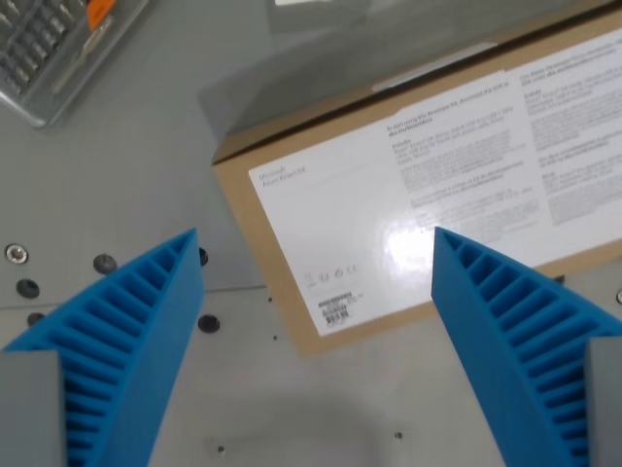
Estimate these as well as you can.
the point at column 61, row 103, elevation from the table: 1.6 cm.
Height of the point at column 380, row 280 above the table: 6.3 cm.
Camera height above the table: 40.6 cm.
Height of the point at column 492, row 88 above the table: 6.1 cm.
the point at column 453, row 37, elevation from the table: 0.0 cm.
